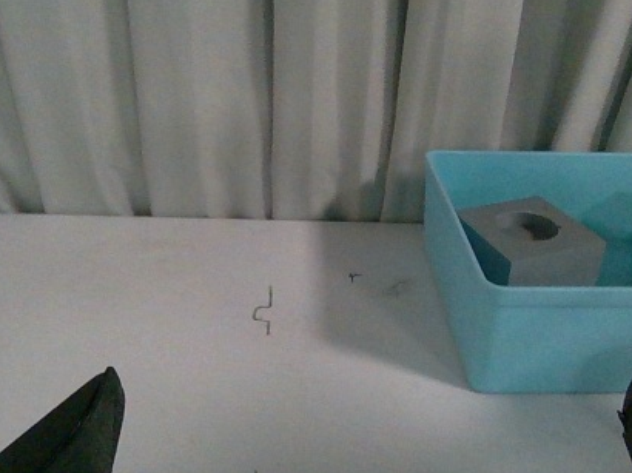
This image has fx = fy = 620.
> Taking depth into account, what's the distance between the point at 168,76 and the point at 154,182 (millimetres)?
They're about 125 mm apart.
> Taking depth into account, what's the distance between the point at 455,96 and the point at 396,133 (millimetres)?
They're about 67 mm apart.
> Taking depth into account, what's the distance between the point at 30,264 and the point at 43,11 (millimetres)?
They're about 239 mm apart.
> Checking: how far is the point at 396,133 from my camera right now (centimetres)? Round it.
Depth: 62 cm.
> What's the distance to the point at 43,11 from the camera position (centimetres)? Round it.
The camera is 55 cm from the point at 43,11.
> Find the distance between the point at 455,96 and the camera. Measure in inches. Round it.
Roughly 24 in.
